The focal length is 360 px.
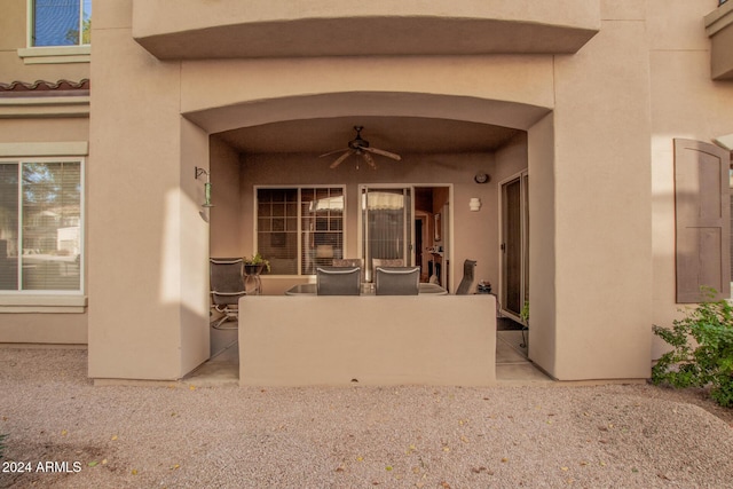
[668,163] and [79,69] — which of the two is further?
[79,69]

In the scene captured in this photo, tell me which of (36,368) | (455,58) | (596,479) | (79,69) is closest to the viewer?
(596,479)

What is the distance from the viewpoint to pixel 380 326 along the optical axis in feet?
10.5

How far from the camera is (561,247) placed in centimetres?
321

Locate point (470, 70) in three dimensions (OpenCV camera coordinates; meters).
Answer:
(0.92, -1.54, 3.16)

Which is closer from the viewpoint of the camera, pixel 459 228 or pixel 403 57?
pixel 403 57

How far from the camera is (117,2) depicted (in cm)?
324

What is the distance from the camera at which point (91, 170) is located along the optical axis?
10.6 feet

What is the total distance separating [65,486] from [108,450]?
1.18ft

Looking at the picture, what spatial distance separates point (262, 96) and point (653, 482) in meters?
3.85

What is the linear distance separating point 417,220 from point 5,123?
373 inches

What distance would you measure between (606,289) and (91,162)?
4799 millimetres

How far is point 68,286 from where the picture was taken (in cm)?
441

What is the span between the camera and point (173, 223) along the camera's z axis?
325 cm

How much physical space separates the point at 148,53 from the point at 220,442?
3.34 m

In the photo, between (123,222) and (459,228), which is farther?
(459,228)

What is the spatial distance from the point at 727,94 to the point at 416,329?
4.10 metres

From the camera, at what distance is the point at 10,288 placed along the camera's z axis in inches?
175

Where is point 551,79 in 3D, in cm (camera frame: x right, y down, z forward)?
(165, -147, 319)

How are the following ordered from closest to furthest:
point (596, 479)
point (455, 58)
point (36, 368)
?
1. point (596, 479)
2. point (455, 58)
3. point (36, 368)

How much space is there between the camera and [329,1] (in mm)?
2717

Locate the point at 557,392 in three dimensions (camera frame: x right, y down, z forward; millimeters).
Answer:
(1662, 1288, 3107)

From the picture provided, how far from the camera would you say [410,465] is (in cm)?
212
